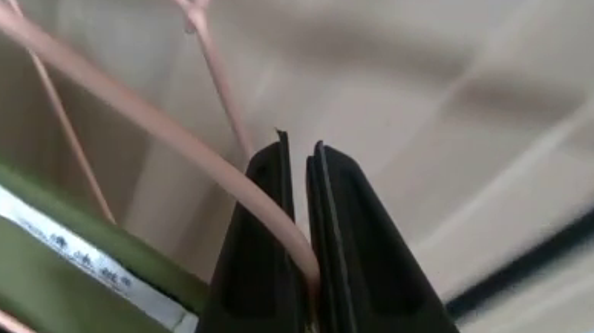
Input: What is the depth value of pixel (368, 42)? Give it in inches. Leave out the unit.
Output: 19
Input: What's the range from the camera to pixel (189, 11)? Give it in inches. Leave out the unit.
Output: 17
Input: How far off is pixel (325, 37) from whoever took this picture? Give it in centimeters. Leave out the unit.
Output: 48
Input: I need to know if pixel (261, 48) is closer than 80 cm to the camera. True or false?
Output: True
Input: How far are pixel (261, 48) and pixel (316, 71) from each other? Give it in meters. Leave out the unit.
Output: 0.06
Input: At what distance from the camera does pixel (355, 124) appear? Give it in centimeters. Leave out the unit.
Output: 57
